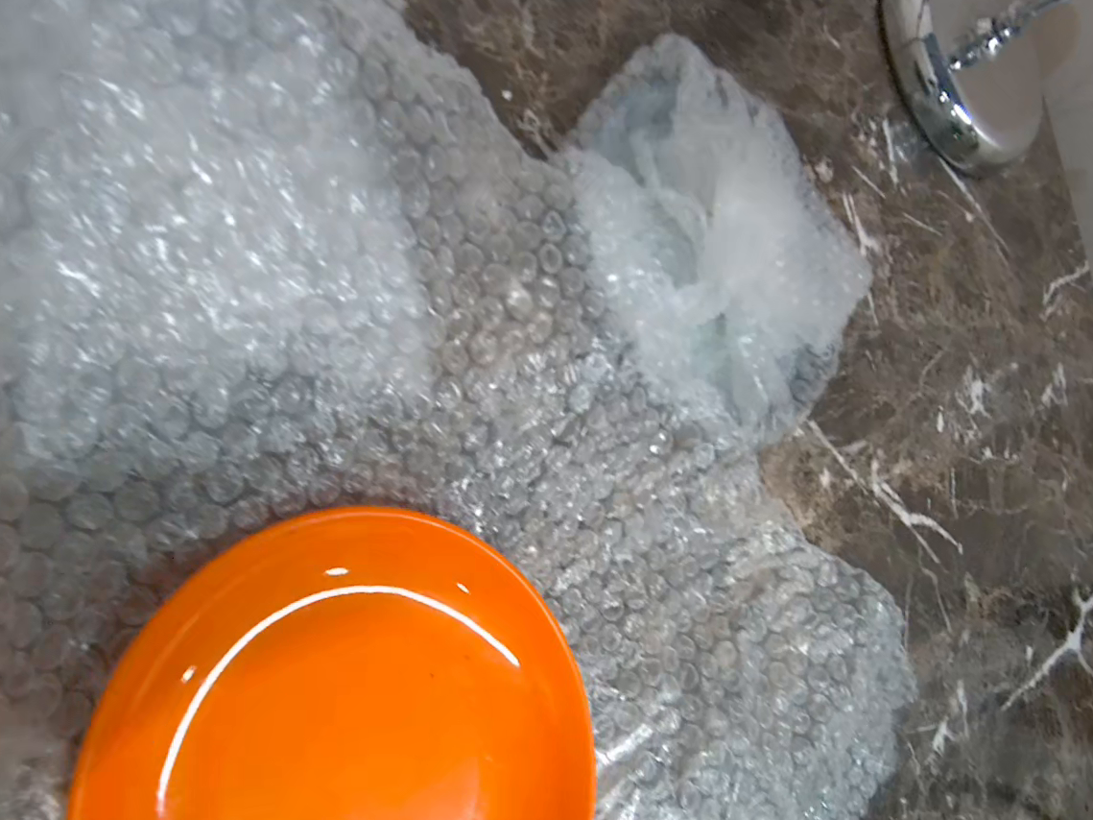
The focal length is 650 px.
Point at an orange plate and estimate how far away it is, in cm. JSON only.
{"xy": [341, 733], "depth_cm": 19.4}
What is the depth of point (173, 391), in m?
0.166
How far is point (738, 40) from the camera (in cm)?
32.9
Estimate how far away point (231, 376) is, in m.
0.174
